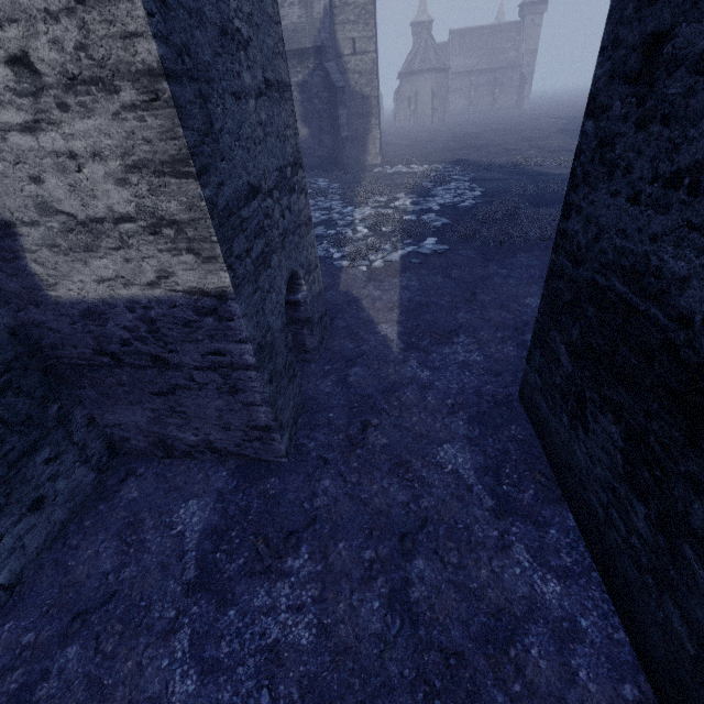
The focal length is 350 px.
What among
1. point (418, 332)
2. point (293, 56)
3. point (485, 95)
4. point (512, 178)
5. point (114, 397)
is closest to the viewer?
point (114, 397)

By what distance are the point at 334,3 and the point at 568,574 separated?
99.3 ft

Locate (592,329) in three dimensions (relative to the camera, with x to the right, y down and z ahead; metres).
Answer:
(2.21, -0.21, 3.24)

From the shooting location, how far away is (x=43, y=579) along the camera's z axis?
12.4 feet

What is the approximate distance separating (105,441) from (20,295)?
7.11 feet

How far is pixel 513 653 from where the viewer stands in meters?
2.93

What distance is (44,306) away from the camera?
3627mm

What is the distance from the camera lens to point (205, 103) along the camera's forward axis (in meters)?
2.84

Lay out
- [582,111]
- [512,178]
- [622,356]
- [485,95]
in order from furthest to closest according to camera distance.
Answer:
[485,95] > [582,111] > [512,178] > [622,356]

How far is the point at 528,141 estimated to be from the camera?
2900 cm

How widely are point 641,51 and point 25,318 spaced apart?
19.6 feet

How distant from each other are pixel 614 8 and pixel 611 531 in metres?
4.37

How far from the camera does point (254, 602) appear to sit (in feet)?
11.2

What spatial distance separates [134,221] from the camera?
2980 mm

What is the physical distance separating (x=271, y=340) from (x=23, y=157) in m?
2.56

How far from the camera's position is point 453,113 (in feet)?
227

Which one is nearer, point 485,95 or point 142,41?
point 142,41

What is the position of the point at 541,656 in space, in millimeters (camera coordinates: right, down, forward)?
(1566, 2509, 2904)

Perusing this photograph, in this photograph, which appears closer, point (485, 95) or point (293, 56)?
point (293, 56)

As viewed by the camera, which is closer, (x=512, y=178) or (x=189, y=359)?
(x=189, y=359)

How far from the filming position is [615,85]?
112 inches

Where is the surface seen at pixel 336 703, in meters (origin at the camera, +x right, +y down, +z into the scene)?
(-0.13, 2.78, 2.79)

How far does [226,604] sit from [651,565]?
365cm
